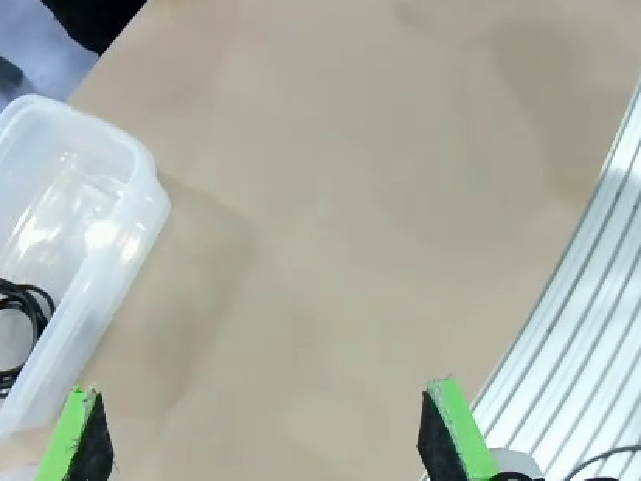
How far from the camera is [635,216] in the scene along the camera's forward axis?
2.159 feet

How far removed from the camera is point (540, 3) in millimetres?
605

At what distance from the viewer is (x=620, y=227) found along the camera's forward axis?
65.8 cm

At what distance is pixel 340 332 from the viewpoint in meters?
0.530

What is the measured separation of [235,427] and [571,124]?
0.466 metres

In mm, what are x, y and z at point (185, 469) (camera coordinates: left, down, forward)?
(129, 225, 510)

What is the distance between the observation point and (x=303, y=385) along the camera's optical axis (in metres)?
0.520

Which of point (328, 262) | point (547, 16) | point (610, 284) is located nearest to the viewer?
point (328, 262)

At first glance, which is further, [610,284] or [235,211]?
[610,284]

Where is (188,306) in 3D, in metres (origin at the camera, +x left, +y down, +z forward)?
(0.134, 0.067, 0.560)

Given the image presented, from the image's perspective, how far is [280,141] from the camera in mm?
598

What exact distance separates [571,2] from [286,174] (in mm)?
412

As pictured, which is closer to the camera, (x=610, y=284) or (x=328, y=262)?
(x=328, y=262)

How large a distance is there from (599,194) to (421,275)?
0.317 m

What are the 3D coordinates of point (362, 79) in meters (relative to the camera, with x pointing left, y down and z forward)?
(-0.048, -0.177, 0.606)

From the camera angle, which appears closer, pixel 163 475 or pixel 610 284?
pixel 163 475

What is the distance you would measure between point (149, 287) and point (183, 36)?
1.059 feet

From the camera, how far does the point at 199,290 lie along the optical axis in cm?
56.2

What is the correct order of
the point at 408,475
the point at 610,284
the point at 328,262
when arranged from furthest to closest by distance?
the point at 610,284, the point at 328,262, the point at 408,475

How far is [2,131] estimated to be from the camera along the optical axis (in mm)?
534

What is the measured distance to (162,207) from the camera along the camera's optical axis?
567 millimetres

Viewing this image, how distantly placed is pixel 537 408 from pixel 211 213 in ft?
1.428

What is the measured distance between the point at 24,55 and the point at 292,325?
1949 millimetres
